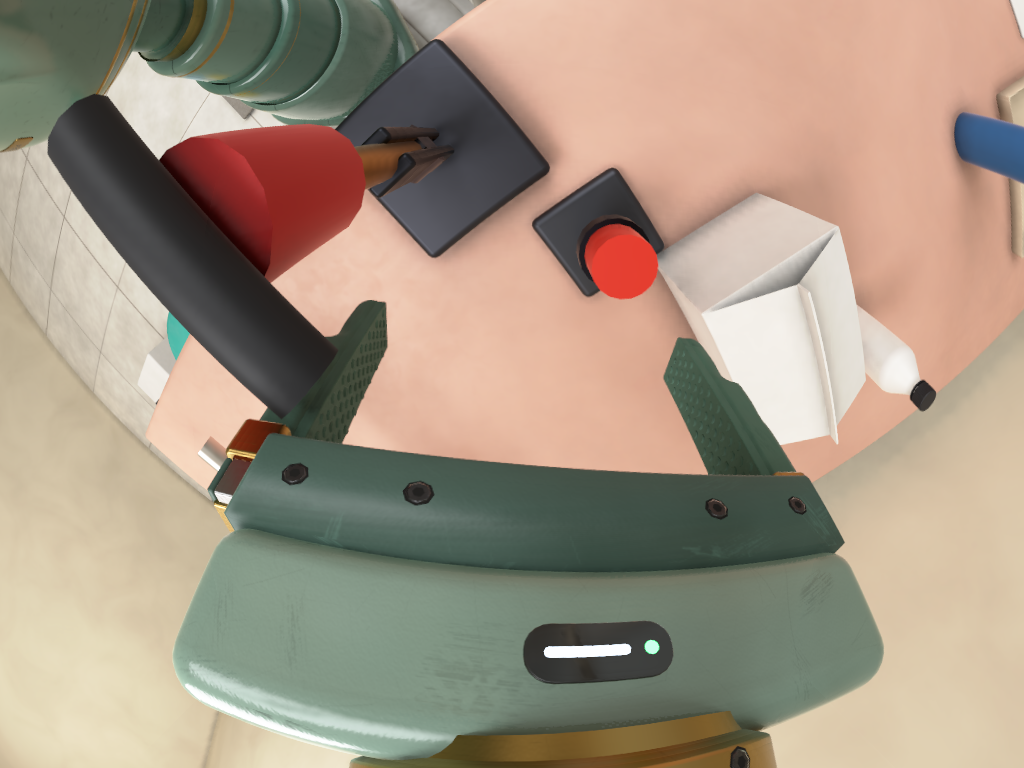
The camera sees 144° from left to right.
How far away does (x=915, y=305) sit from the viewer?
38.6cm

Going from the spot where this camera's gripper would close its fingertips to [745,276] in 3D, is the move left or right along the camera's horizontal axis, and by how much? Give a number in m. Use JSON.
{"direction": "right", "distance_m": 0.168}

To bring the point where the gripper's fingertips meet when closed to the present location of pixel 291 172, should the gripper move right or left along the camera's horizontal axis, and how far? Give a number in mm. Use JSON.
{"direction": "left", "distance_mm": 59}

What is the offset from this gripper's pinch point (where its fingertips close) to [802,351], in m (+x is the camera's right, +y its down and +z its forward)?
(0.216, -0.009, 0.107)

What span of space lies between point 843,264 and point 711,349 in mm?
145

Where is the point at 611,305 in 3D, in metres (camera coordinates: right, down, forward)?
(0.105, -0.083, 0.417)

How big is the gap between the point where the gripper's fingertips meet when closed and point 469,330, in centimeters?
29.4

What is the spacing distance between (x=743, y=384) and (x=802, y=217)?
154 mm

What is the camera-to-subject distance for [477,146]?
30.1 centimetres

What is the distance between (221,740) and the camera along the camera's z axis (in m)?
1.220

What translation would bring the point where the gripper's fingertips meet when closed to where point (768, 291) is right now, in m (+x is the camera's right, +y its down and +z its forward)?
(0.181, -0.052, 0.103)

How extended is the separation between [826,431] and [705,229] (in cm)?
22.9

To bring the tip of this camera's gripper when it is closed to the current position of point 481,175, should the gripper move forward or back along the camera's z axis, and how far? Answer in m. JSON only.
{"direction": "forward", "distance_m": 0.165}

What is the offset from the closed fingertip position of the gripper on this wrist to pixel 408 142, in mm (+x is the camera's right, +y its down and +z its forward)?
(-72, -132, 63)

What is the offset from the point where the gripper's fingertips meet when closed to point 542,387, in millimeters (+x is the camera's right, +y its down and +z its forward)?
(28, 21, 328)

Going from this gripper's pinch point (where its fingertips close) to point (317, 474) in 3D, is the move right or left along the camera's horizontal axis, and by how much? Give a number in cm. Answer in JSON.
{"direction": "left", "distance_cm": 3.9}

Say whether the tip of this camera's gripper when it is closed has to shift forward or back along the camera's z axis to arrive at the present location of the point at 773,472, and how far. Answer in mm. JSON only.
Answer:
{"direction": "back", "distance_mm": 62}

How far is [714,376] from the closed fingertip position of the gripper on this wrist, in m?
0.067

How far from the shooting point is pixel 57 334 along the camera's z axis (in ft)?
4.798

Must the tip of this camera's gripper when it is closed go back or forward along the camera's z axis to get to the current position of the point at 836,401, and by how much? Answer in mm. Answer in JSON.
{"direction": "forward", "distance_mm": 137}
